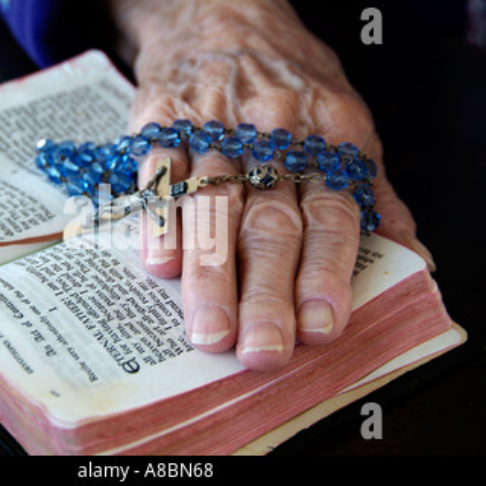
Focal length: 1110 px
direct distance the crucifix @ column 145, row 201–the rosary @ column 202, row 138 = 1 in.
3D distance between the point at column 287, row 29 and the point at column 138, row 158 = 3 in.
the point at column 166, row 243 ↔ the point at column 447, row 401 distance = 3 in.
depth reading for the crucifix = 12 in.
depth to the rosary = 13 in.
